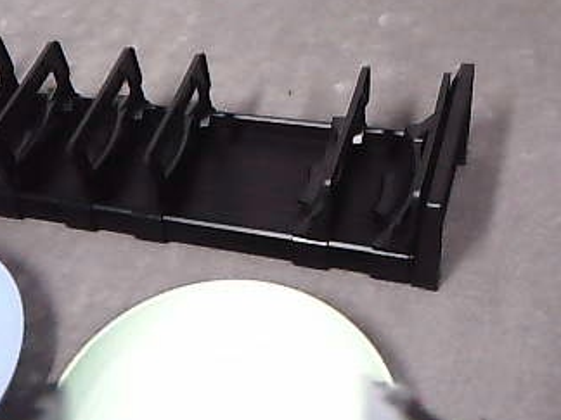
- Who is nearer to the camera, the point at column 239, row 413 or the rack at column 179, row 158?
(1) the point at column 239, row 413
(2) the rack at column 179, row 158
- (1) the point at column 239, row 413
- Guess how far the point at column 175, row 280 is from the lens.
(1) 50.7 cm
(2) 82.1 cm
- (1) 50.7 cm
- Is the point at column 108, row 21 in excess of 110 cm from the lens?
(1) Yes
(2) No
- (2) No
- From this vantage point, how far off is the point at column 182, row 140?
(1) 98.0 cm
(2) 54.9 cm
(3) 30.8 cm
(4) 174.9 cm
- (2) 54.9 cm
